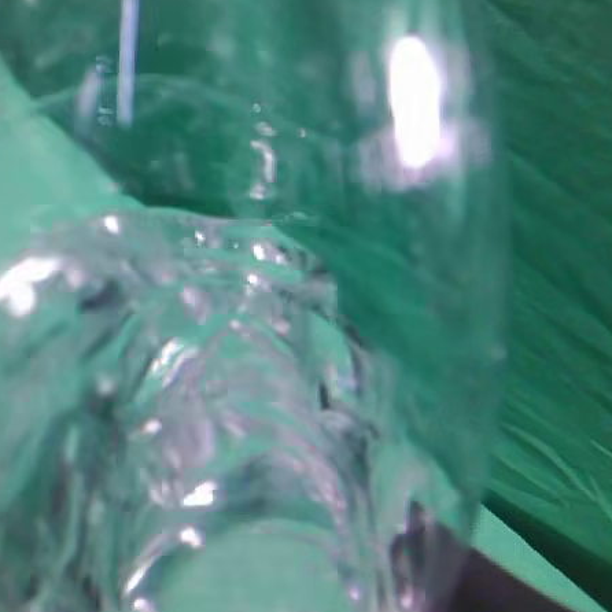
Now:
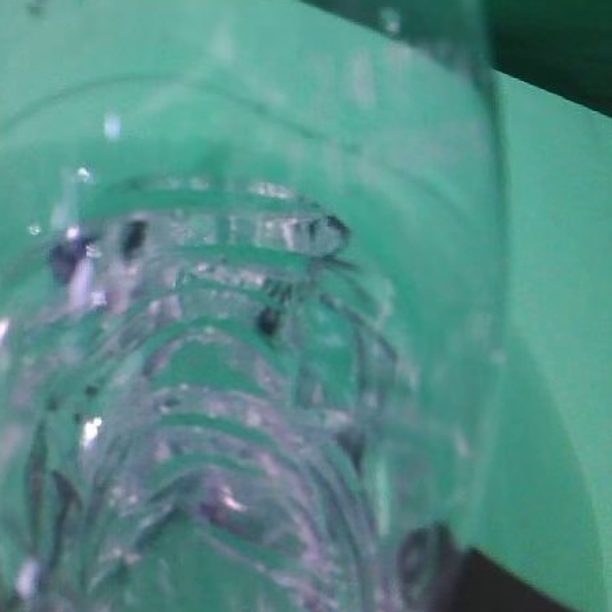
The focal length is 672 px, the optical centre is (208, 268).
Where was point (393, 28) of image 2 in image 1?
out of view
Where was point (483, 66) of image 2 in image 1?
out of view
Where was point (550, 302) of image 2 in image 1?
out of view
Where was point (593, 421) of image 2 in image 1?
out of view
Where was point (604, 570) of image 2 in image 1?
out of view
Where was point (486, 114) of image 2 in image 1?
out of view
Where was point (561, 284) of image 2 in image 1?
out of view
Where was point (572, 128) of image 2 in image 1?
out of view
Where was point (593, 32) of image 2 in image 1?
out of view
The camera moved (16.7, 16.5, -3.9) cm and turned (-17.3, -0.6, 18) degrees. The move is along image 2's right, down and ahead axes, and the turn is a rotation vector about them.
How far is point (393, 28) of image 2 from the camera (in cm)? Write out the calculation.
Match in image 1: out of view, so can't triangulate
Estimated depth ≈ 43.1 cm
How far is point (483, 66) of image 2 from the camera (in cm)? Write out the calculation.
Match in image 1: out of view, so can't triangulate
Estimated depth ≈ 43.9 cm
